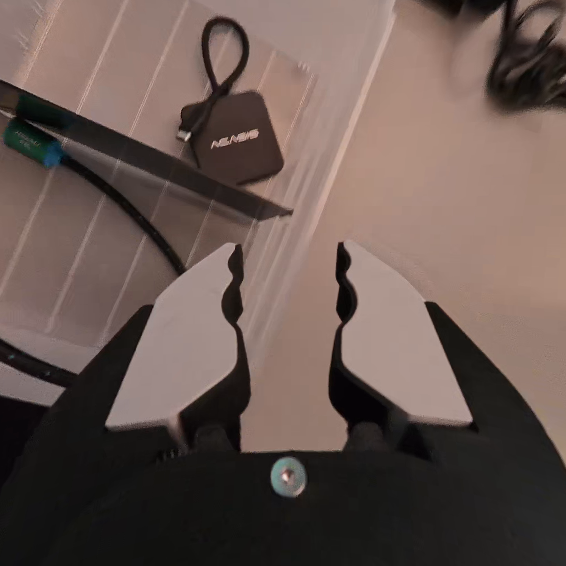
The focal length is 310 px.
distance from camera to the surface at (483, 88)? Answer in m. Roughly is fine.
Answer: roughly 0.27 metres
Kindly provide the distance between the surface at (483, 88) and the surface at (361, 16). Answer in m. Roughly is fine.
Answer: roughly 0.17 metres
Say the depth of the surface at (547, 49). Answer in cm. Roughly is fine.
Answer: roughly 26 centimetres
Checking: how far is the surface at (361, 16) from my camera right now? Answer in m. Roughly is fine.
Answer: roughly 0.18 metres
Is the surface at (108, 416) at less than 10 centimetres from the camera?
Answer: yes
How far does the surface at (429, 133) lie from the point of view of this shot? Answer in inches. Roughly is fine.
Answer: roughly 10 inches
